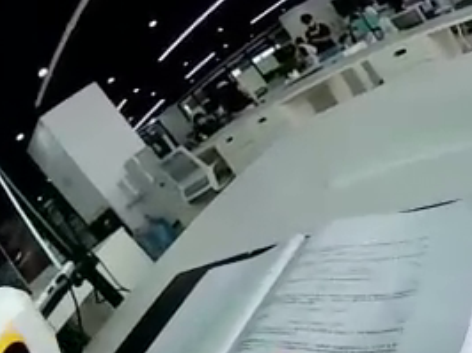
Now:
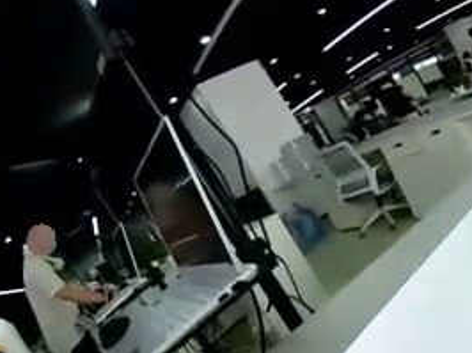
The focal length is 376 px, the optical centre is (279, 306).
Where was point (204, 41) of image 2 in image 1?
[42, 74]
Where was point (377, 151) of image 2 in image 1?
[211, 149]
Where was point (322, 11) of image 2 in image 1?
[153, 23]
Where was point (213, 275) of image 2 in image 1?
[47, 278]
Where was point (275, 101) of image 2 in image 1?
[117, 120]
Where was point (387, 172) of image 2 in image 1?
[224, 167]
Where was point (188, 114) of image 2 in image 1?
[36, 148]
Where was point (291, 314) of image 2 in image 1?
[116, 297]
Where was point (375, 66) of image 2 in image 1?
[214, 66]
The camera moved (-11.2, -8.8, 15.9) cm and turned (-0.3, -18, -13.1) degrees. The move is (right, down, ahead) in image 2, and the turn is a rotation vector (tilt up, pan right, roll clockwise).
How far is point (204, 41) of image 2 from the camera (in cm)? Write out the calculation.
In image 1: (42, 74)
Lens distortion: too large to triangulate
Estimated depth: about 322.8 cm
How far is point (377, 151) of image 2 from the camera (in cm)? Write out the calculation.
In image 1: (211, 149)
Lens distortion: too large to triangulate
Estimated depth: about 294.8 cm
